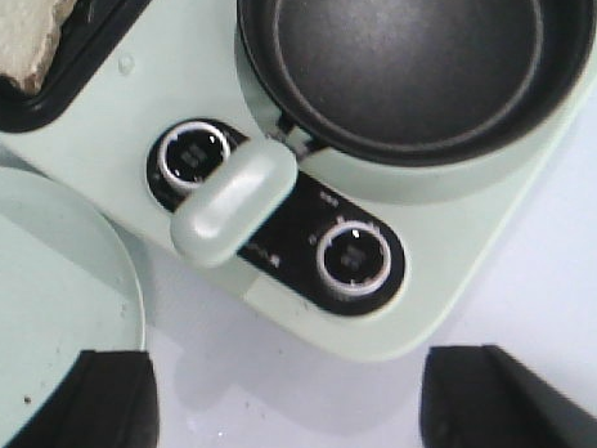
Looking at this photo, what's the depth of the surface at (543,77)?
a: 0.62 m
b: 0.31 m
b
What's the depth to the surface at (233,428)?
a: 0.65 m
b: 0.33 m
b
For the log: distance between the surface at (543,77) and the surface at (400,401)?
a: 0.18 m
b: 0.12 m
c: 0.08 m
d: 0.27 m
a
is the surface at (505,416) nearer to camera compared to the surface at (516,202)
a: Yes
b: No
a
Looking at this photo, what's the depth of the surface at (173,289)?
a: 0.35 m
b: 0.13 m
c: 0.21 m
a
